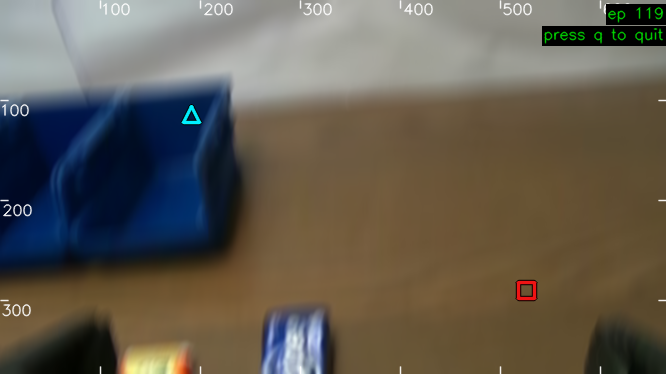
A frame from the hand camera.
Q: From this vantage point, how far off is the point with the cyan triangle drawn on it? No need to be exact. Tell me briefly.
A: About 19 inches from the camera.
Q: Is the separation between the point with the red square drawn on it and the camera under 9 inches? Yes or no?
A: No.
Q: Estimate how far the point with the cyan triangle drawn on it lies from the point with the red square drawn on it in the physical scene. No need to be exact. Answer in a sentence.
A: That's roughly 13 inches.
